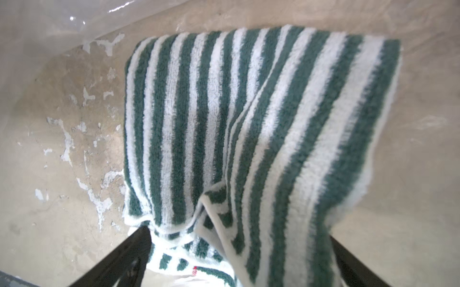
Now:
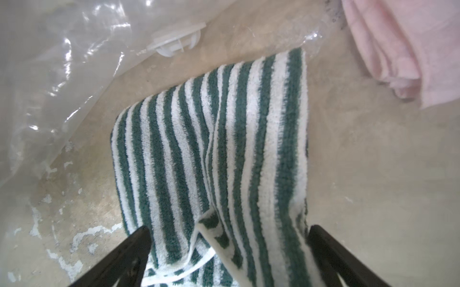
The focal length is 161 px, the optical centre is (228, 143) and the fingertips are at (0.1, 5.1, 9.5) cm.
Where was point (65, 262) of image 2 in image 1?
[94, 195]
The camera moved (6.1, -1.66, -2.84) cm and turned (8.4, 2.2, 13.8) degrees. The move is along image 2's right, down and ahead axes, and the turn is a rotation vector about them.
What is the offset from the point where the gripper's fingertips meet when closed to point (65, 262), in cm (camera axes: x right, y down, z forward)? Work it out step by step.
Same point in image 1: (94, 195)
Lens distortion: small
Corrected for the turn = (94, 195) rotated by (-8.4, -2.2, -13.8) degrees = (93, 261)
Shift in x = 93 - 65 = 28 px
Pixels from centre = 93 - 228 = -135 px
Depth = (focal length * move right - pixels from centre * move ahead) / shift = (161 * 6.1 - (-135) * (-2.84)) / 28 = (982.1 - 383.4) / 28 = 598.7 / 28 = 21.4 cm
Right of the camera ~ -21.7 cm
Down from the camera ~ 14.8 cm
From the fingertips = (right, down, depth) - fingertips = (-21.7, 14.8, 21.4) - (0.1, 5.1, 9.5) = (-21.8, 9.7, 11.9) cm
Is that point where the fingertips would close? no
